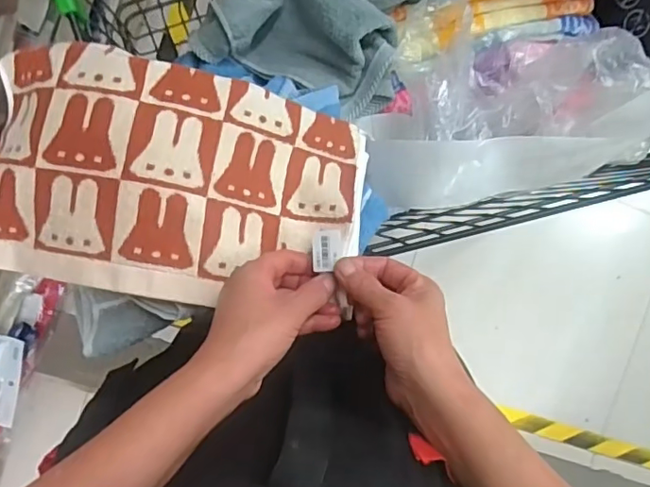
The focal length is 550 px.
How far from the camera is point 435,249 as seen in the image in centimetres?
123.5

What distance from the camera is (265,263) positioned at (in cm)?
41.1

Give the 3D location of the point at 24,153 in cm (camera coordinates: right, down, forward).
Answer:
(-22.7, -6.8, 42.2)

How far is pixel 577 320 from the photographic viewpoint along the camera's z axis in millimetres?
1285

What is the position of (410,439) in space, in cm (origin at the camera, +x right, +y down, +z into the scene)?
(5.7, 13.1, 36.9)

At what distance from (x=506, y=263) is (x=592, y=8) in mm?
690

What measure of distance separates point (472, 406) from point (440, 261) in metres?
0.907

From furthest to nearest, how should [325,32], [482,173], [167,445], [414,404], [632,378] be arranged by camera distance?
[632,378], [325,32], [482,173], [414,404], [167,445]

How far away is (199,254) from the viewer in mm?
432

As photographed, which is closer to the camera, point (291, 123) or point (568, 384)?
point (291, 123)

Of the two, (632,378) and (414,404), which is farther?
(632,378)

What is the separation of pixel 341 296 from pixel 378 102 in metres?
0.341

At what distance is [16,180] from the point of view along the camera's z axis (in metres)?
0.424

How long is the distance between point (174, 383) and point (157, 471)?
51mm

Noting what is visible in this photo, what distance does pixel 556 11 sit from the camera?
2.193 ft

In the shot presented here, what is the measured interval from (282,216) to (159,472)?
0.227 meters

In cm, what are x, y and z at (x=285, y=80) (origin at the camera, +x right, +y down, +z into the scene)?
(-3.9, -16.1, 54.7)

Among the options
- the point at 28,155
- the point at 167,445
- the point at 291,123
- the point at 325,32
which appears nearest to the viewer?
the point at 167,445

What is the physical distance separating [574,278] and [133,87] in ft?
3.721

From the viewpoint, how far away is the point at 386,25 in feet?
2.026

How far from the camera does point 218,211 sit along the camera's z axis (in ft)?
1.447

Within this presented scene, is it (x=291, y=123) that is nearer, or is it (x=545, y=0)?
(x=291, y=123)

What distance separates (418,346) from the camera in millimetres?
372
